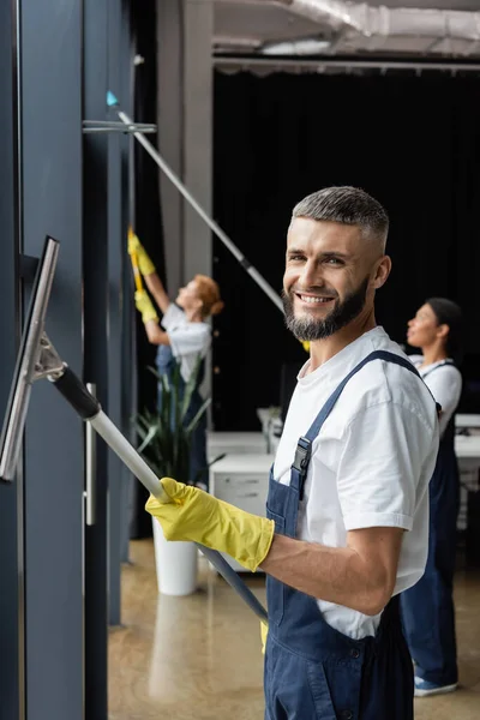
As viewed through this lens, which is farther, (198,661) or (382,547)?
(198,661)

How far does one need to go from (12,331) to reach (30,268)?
20.2 inches

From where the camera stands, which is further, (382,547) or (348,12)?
(348,12)

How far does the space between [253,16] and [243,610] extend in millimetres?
4780

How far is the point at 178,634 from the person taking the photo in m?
3.86

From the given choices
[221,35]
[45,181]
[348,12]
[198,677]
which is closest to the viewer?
[45,181]

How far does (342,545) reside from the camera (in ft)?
4.74

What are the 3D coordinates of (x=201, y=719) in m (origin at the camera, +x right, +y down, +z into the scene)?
(-0.13, 1.18, 3.03)

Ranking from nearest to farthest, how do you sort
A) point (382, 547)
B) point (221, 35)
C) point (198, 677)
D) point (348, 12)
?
point (382, 547), point (198, 677), point (348, 12), point (221, 35)

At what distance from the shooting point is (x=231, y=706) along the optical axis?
315 centimetres

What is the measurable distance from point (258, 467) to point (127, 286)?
3.95ft

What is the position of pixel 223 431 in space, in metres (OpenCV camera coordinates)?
(-0.12, 0.53, 6.86)

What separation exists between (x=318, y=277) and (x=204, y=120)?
16.7 ft

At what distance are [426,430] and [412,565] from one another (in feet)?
0.76

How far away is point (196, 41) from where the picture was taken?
248 inches

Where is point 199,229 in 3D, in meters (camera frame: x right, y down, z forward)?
(-0.28, -0.90, 6.36)

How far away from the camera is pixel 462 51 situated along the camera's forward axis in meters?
6.86

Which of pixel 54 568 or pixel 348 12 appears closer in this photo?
pixel 54 568

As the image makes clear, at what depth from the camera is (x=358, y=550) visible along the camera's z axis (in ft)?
4.34

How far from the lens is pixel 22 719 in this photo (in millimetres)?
1508

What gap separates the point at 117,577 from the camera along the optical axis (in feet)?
13.1

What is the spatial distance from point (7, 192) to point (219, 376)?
541cm

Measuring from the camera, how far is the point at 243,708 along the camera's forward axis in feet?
10.3
